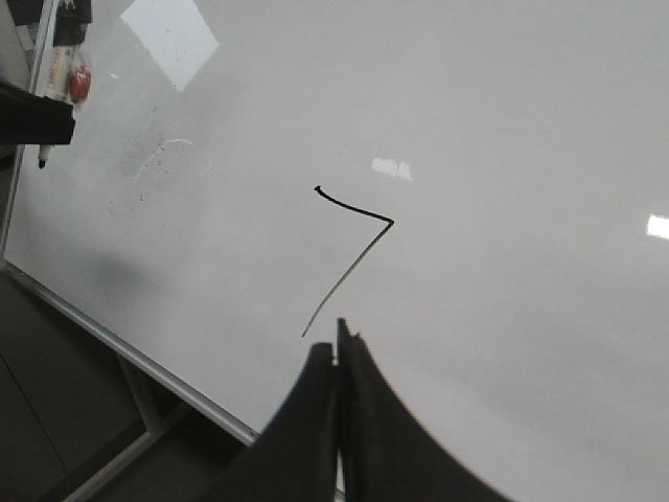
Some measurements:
Compare the depth of pixel (212, 482) and pixel (354, 235). Which is farther?
a) pixel (354, 235)
b) pixel (212, 482)
-> a
Work out how far pixel (77, 481) is from pixel (354, 235).
a) 2197mm
b) 4523mm
c) 1067mm
-> c
Any idea how far pixel (257, 348) is from pixel (409, 247)?
a) 194mm
b) 69mm
c) 41mm
d) 116mm
-> a
Estimate depth: pixel (409, 247).
a) 432mm
b) 705mm
-> a
